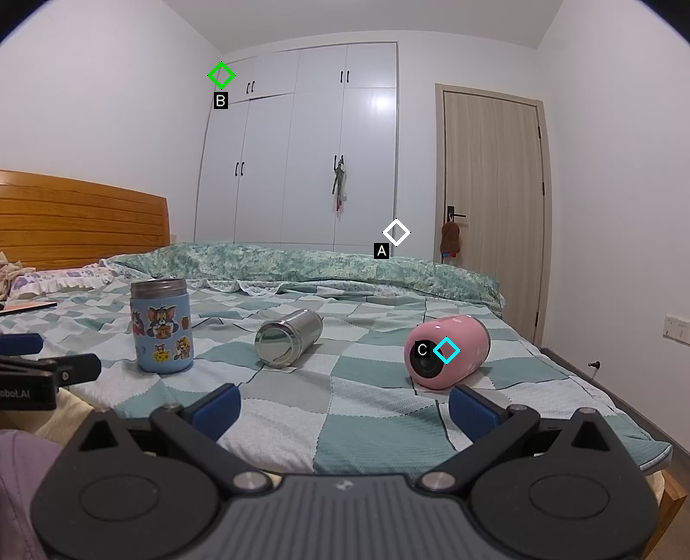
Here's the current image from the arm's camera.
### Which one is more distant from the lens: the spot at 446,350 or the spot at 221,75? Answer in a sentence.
The spot at 221,75 lies farther out.

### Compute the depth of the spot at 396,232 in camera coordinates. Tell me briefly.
Roughly 7.5 ft from the viewpoint.

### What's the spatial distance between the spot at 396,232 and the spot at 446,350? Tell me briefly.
approx 6.7 ft

